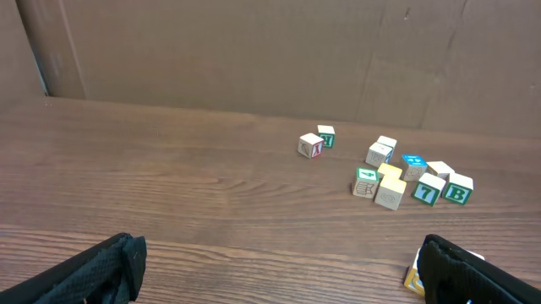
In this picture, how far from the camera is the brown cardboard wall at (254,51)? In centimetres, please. Approximately 56.2 centimetres.
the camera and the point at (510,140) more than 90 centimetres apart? No.
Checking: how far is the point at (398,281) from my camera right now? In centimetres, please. Approximately 27.6 centimetres.
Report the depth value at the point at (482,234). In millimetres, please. Approximately 342 millimetres.
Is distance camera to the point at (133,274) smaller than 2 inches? No.
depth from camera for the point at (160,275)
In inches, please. Approximately 10.3 inches.
